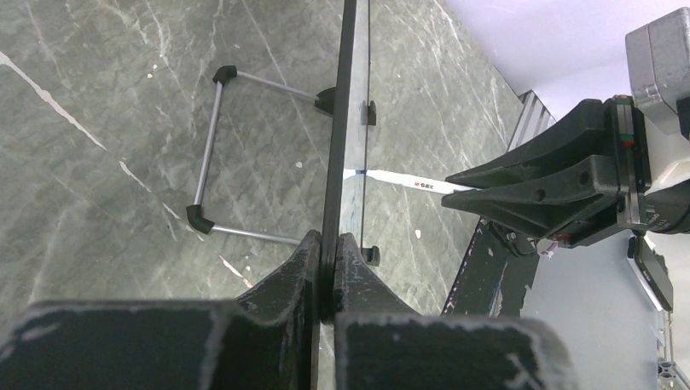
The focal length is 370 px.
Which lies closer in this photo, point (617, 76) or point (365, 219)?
point (365, 219)

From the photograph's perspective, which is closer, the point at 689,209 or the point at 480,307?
the point at 689,209

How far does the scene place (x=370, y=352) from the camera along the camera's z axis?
32mm

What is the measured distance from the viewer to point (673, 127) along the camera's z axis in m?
0.160

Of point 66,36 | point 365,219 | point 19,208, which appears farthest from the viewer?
point 365,219

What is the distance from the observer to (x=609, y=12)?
58.3 centimetres

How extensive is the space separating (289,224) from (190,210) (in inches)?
3.36

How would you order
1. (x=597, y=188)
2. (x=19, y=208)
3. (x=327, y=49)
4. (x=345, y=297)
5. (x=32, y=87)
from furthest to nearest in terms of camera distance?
(x=327, y=49), (x=32, y=87), (x=19, y=208), (x=597, y=188), (x=345, y=297)

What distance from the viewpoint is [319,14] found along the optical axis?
44.0 cm

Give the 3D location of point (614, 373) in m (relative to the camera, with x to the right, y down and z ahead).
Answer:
(0.430, 0.285, 0.576)

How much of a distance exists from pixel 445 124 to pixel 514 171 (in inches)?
11.13

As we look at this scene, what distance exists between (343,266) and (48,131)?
0.834 ft

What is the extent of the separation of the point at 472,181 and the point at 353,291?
21.2 cm

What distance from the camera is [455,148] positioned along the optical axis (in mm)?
515

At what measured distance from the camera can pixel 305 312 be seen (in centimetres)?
7.2

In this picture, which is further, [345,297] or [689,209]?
[689,209]

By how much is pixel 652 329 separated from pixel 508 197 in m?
0.725

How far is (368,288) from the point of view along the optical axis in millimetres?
89

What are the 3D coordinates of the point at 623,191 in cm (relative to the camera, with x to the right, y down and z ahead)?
(14.9, -0.2, 19.3)

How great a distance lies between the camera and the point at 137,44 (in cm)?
30.2

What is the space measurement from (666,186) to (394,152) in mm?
275

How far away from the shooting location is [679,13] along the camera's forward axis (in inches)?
6.08

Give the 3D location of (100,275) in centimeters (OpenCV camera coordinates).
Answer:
(-16.0, 5.3, 23.9)
